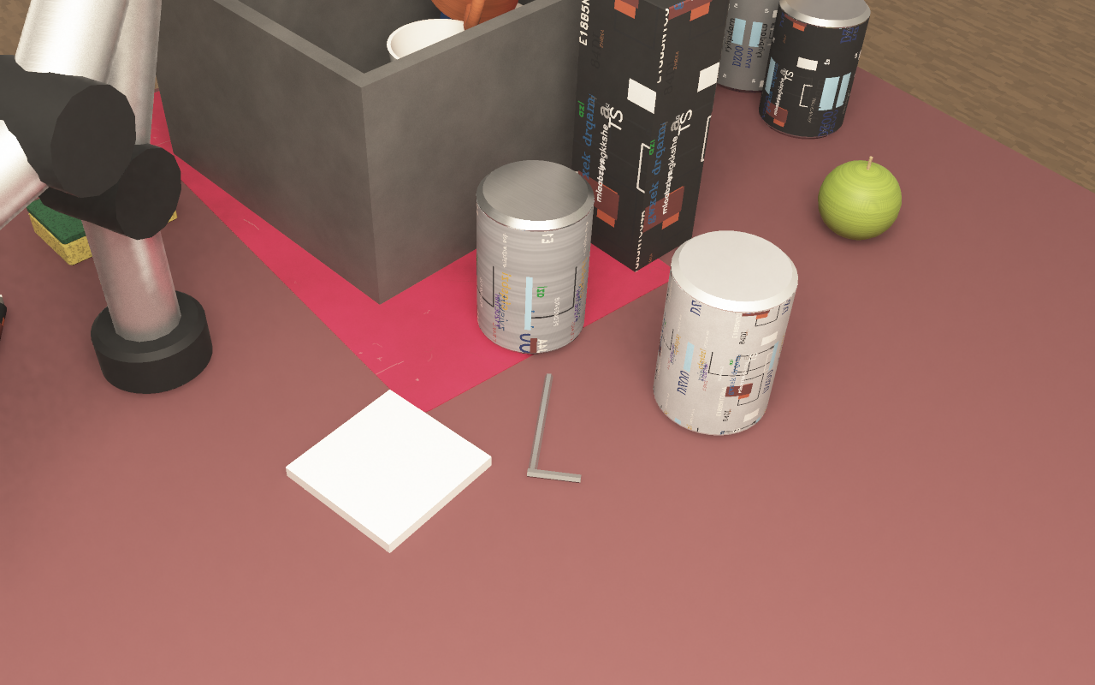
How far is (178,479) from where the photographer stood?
65.0cm

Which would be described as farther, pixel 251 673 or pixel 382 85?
pixel 382 85

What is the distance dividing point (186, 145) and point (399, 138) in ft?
0.85

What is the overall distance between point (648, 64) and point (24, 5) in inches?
106.97

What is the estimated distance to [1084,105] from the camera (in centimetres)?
272.1

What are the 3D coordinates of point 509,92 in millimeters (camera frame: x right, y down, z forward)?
(-26, -172, 758)

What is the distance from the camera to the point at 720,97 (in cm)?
99.9

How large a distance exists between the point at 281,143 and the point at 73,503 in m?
0.28

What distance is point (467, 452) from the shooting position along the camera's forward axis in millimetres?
663

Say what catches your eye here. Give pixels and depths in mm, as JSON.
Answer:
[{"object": "tile", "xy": [388, 469], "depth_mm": 651}]

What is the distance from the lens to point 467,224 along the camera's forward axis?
798 millimetres

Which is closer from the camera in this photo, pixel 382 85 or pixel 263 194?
pixel 382 85

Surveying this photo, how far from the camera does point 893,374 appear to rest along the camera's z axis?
2.424ft

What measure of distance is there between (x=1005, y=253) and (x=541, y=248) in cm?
39.3

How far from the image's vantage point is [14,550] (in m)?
0.61

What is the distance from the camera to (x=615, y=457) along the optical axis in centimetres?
67.5

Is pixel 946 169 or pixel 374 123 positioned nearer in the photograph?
pixel 374 123

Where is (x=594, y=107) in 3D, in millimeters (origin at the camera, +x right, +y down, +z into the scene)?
(33, -161, 756)
